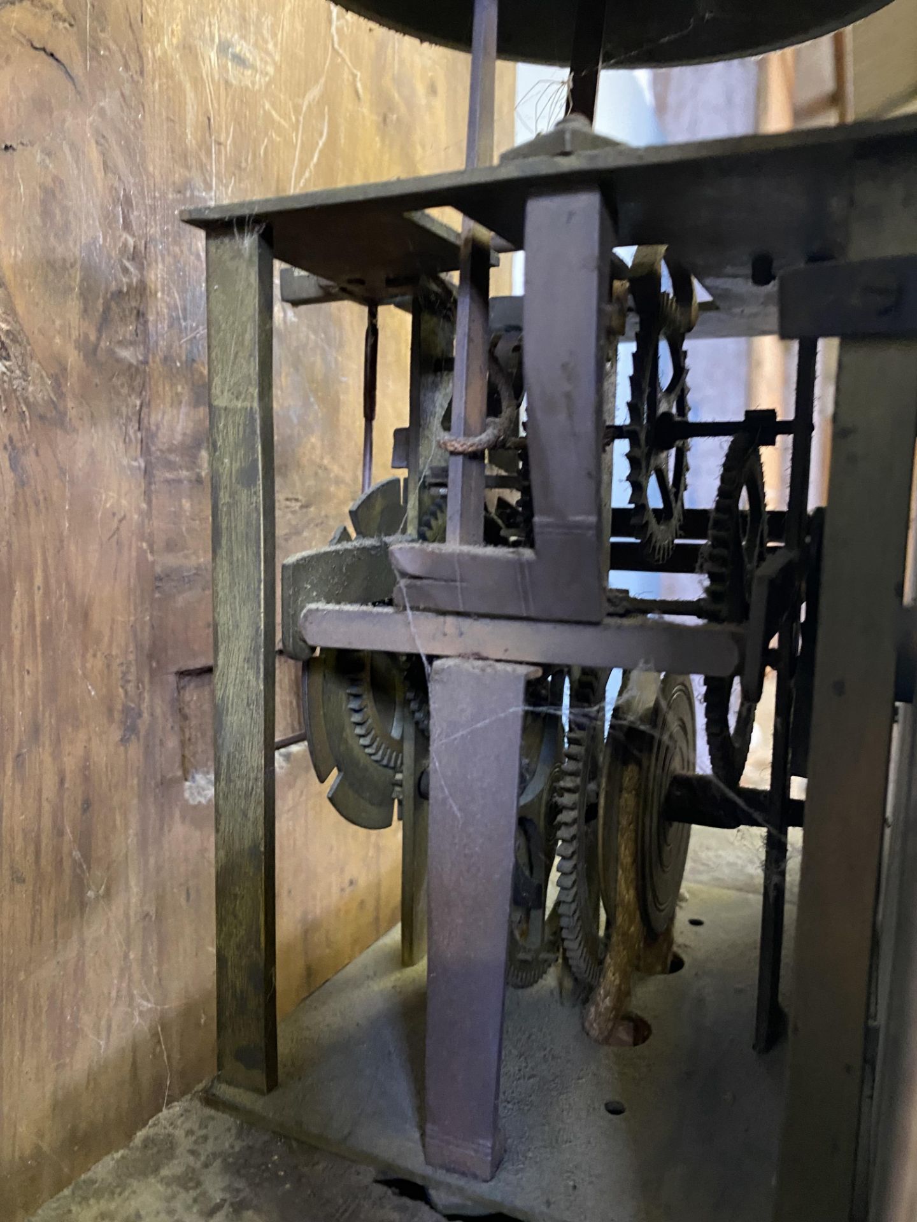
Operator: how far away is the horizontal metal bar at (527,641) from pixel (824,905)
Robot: Pixel (824,905) and the horizontal metal bar at (527,641) sit about 6.0 cm from each other.
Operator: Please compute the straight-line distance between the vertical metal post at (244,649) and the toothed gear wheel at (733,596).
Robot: As the crow flies, the vertical metal post at (244,649) to the toothed gear wheel at (733,596) is 9.3 cm.
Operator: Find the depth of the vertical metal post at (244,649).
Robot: From the viewpoint of this photo, the vertical metal post at (244,649) is 23.4 cm away.
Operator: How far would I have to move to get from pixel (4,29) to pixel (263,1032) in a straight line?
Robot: From pixel (4,29) to pixel (263,1032) it is 18.1 cm.
